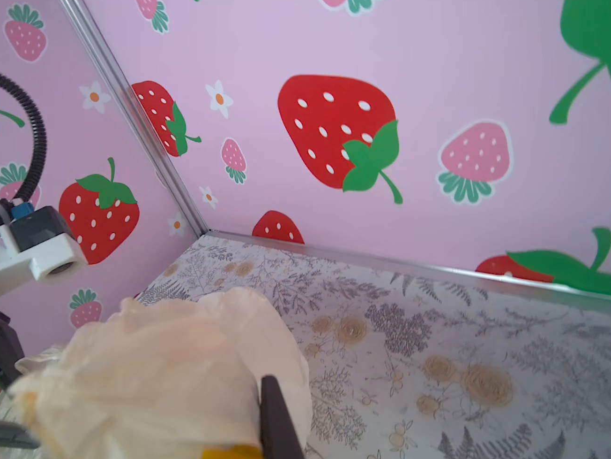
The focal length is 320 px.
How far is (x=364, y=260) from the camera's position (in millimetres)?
529

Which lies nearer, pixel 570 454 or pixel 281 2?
pixel 570 454

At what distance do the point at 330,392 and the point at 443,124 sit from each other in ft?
1.013

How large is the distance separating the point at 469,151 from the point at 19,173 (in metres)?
0.749

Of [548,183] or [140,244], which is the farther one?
[140,244]

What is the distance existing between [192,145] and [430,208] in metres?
0.489

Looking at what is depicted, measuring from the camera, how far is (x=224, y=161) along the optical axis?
0.635 m

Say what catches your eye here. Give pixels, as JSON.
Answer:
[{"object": "film", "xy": [155, 380]}]

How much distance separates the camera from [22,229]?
0.201 metres

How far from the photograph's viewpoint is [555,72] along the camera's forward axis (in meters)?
0.301

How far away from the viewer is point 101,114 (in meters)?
0.636

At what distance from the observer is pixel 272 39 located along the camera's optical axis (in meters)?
0.418

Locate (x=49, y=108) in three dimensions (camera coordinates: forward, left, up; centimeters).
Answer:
(55.9, 52.0, 22.9)

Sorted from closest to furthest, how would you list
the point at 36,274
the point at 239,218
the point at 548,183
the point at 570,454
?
the point at 36,274 → the point at 570,454 → the point at 548,183 → the point at 239,218

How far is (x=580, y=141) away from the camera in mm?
320

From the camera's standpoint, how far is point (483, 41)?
1.022 ft

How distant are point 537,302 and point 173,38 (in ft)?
2.046

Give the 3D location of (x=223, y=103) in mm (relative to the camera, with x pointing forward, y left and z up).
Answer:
(537, 148, 211)
